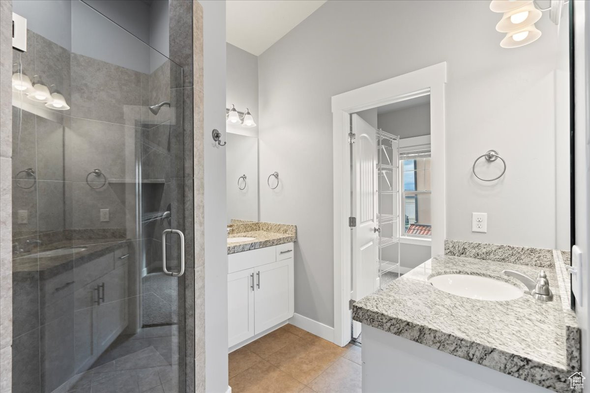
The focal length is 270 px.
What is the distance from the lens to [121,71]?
110cm

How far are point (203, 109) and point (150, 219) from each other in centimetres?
65

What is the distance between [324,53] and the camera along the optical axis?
97.1 inches

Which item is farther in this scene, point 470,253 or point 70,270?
point 470,253

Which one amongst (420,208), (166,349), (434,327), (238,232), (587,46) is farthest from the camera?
(420,208)

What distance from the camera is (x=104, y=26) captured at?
105 centimetres

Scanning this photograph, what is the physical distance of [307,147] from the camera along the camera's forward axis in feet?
8.52

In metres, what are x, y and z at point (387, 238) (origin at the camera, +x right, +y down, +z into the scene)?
(1.21, 0.55, 3.51)

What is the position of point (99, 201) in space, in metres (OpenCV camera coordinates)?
(-0.74, 0.02, 1.01)

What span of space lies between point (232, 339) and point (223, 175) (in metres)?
1.38

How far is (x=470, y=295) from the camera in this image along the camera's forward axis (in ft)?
4.08

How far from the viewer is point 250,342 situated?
241 centimetres

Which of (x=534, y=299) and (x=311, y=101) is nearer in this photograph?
(x=534, y=299)

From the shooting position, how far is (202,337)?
1473mm

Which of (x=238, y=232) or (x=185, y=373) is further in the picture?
(x=238, y=232)

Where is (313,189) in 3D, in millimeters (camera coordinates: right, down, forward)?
(174, -67, 2549)

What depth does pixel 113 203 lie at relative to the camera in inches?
41.8

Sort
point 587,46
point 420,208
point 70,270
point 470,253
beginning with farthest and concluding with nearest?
point 420,208
point 470,253
point 70,270
point 587,46

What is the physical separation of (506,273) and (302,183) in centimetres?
173

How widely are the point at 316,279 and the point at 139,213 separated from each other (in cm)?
176

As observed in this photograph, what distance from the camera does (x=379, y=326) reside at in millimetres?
850

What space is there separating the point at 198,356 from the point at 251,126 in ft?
6.91

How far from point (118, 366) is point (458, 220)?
193cm
